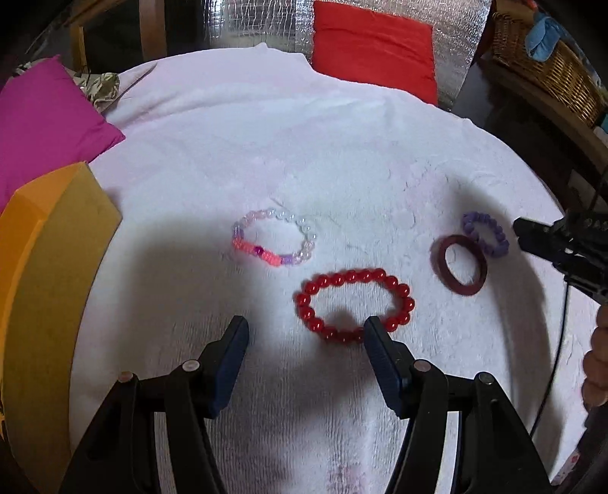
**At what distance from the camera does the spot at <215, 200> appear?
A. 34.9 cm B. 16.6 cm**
B. 16.6 cm

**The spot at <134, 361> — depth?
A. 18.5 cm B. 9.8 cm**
B. 9.8 cm

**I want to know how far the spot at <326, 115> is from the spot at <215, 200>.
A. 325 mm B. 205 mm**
B. 205 mm

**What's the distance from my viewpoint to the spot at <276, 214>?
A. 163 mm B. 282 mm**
A. 163 mm

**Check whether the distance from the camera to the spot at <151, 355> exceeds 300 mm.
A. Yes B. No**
B. No

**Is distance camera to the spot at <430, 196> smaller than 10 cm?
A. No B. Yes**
A. No

